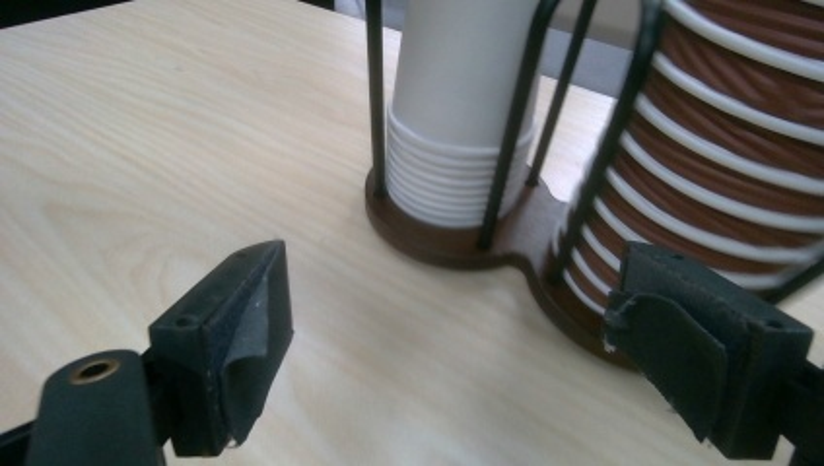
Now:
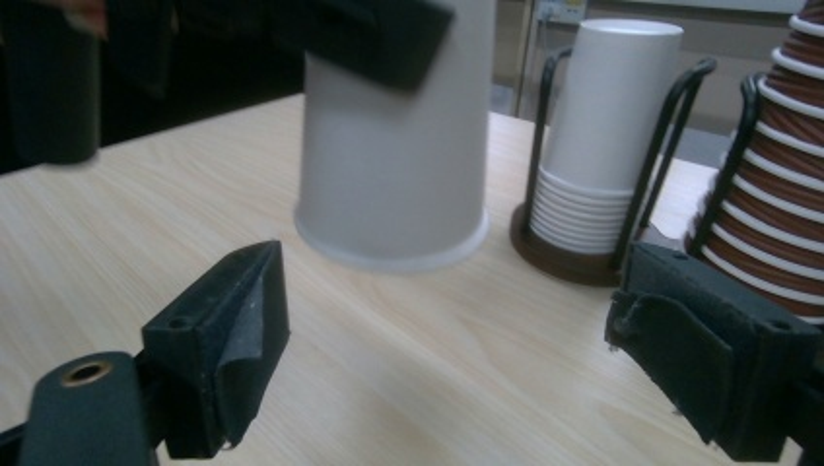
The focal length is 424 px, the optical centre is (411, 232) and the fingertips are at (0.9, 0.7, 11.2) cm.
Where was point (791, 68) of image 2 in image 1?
out of view
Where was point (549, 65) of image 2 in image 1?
out of view
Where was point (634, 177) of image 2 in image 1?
[500, 131]
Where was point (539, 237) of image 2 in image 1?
[396, 205]
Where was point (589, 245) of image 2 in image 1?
[453, 217]
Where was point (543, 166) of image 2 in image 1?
[391, 111]
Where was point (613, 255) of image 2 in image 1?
[481, 229]
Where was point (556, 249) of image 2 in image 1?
[416, 221]
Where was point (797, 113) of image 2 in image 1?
[710, 43]
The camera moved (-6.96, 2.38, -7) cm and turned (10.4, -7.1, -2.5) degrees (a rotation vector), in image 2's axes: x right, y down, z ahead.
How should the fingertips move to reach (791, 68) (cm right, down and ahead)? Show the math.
Match in image 1: out of view, so can't triangulate
Depth ≈ 18.6 cm
Right of the camera ≈ 16.8 cm
Down from the camera ≈ -7.3 cm
Offset = (right, down, depth) - fingertips = (16.8, -7.3, 18.6) - (0.9, 0.7, 11.2) = (15.9, -8.0, 7.4) cm
Would the fingertips close on that exact spot? no
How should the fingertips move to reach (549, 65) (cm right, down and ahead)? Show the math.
Match in image 1: out of view, so can't triangulate
Depth ≈ 24.8 cm
Right of the camera = (x - centre x) * depth / focal length = (549 - 411) * 24.8 / 424 = 8.1 cm
Down from the camera = (y - centre y) * depth / focal length = (65 - 232) * 24.8 / 424 = -9.8 cm
Offset = (right, down, depth) - fingertips = (8.1, -9.8, 24.8) - (0.9, 0.7, 11.2) = (7.2, -10.5, 13.6) cm
Would the fingertips close on that exact spot? no
